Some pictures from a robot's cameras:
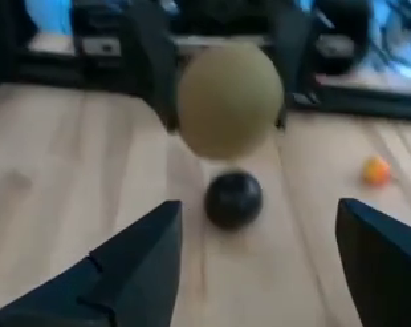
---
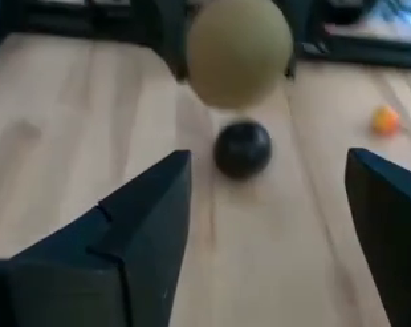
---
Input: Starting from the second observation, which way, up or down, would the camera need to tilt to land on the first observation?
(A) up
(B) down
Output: A
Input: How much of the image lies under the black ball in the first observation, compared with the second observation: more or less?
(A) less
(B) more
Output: A
